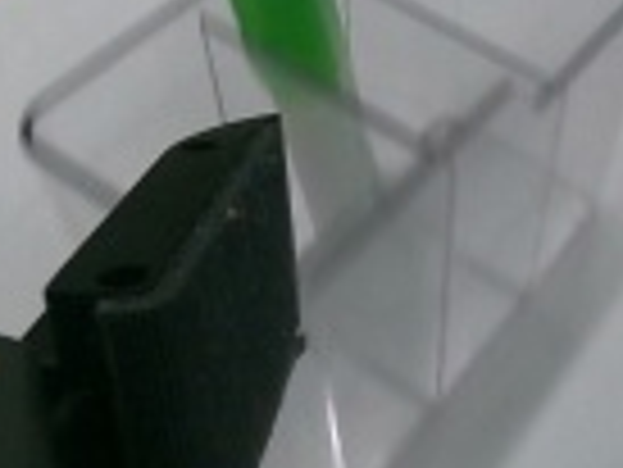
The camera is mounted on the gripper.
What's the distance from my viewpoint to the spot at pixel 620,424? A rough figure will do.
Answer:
Approximately 9 inches.
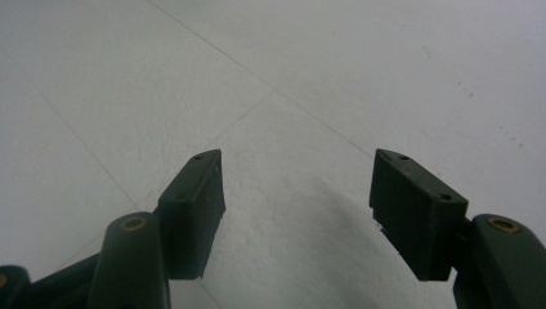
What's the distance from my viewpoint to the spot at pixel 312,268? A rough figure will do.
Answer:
Approximately 5 inches.
